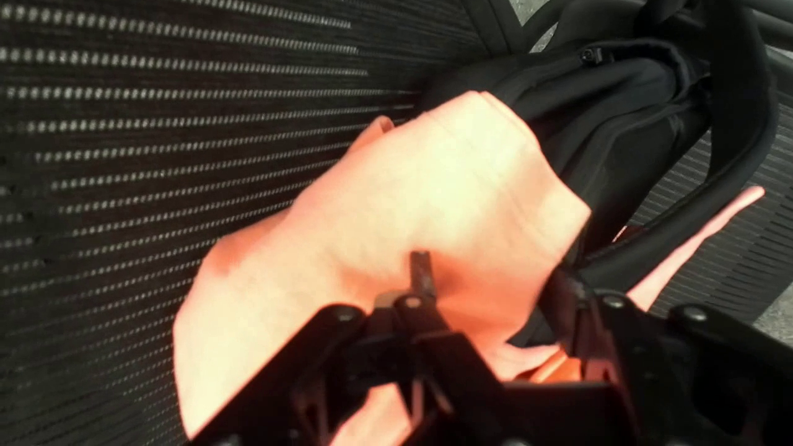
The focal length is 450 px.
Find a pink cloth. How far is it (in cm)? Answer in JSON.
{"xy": [396, 205], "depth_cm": 15.8}
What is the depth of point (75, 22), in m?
0.11
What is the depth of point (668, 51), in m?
0.32
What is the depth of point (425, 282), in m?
0.14
